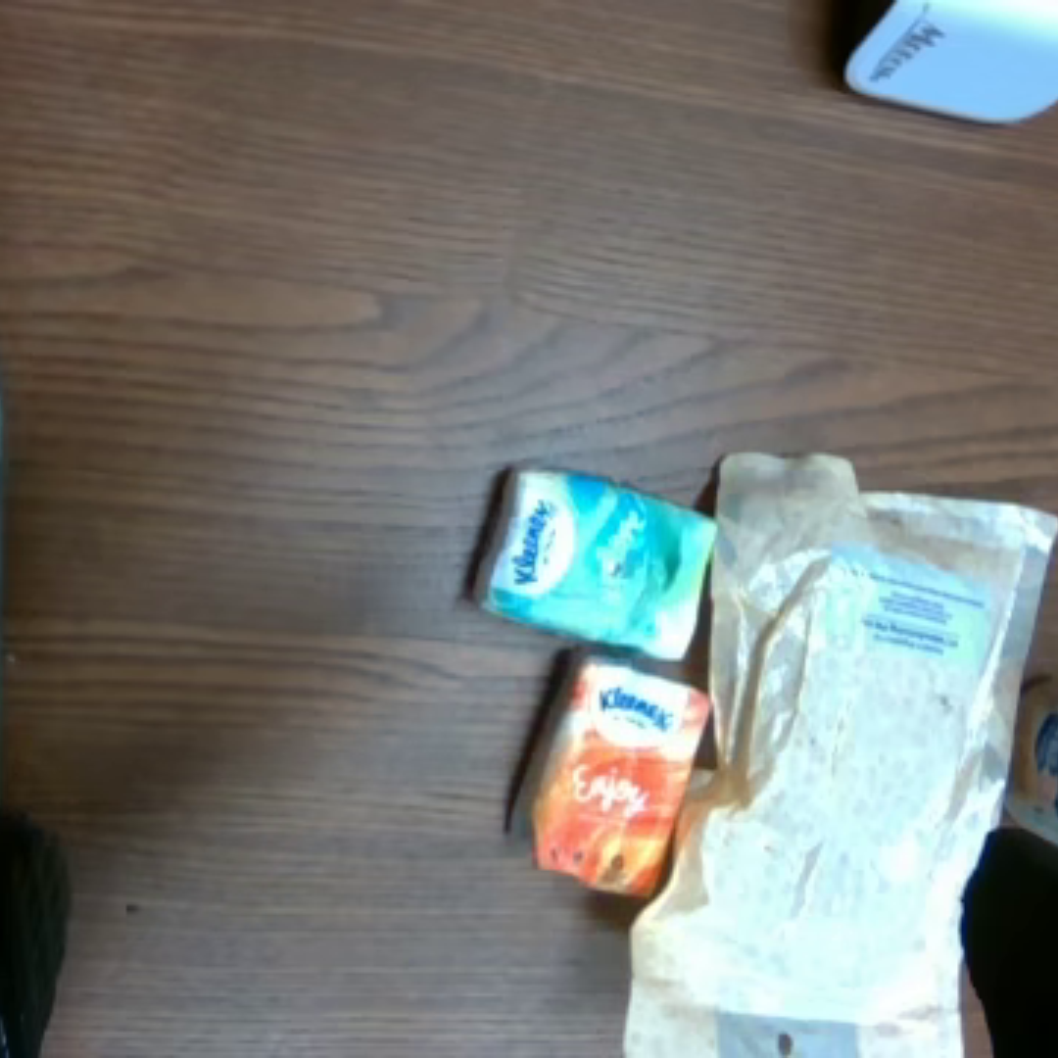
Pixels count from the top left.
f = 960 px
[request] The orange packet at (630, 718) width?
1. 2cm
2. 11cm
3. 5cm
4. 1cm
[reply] 3
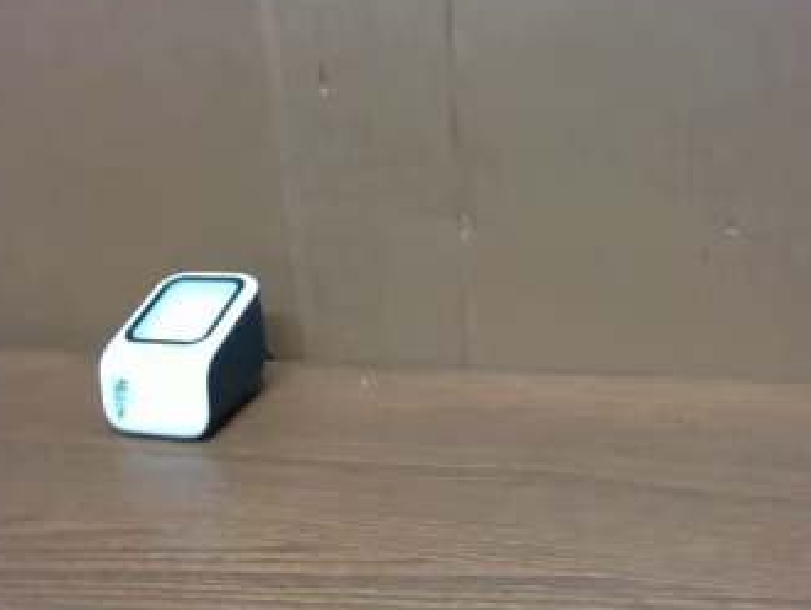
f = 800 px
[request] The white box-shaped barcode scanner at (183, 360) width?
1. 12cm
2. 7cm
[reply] 1
